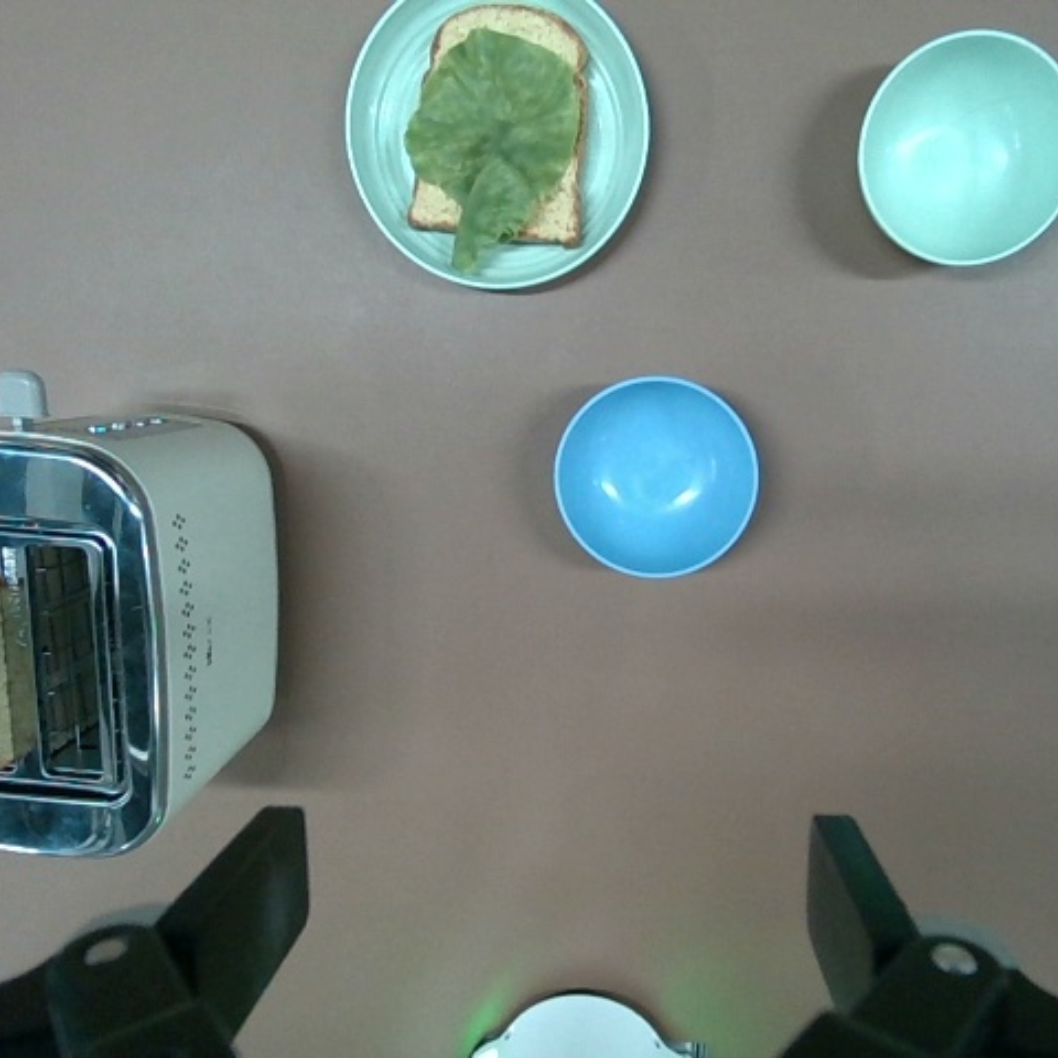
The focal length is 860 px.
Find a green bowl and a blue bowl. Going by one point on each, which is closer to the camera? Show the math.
Green bowl: pixel (970, 131), depth ≈ 55.1 cm
Blue bowl: pixel (657, 457), depth ≈ 61.1 cm
Comparison: 55.1 < 61.1
Closer to the camera: green bowl
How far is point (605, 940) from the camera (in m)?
0.70
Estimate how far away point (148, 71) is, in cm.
57.7
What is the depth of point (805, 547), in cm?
63.0
